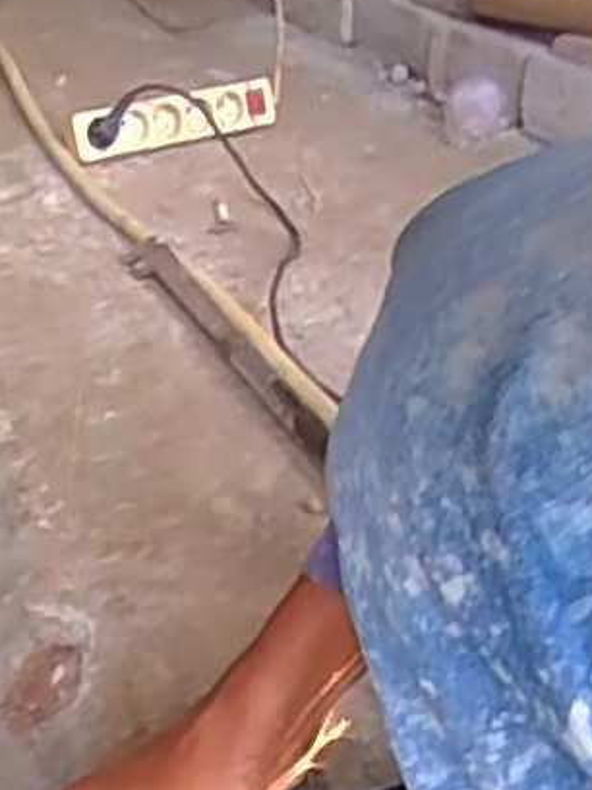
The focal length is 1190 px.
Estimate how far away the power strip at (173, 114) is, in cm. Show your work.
Edges: (71, 137), (277, 97)
True size ≈ 25.8 cm
Apparent size = sqrt((277 - 71)^2 + (137 - 97)^2) = 210 px
Depth = focal length * true size / apparent size = 1190 * 25.8 / 210 = 146.2 cm
